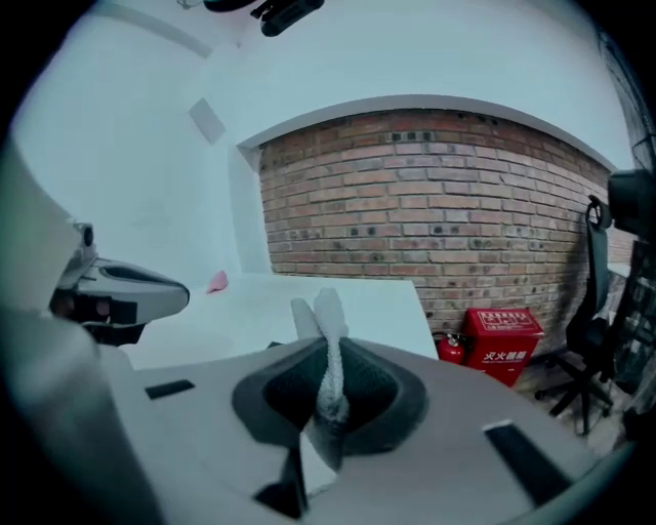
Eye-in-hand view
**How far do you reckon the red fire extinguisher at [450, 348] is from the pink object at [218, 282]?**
Approx. 101.8cm.

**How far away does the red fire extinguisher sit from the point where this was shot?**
Approx. 54.4cm.

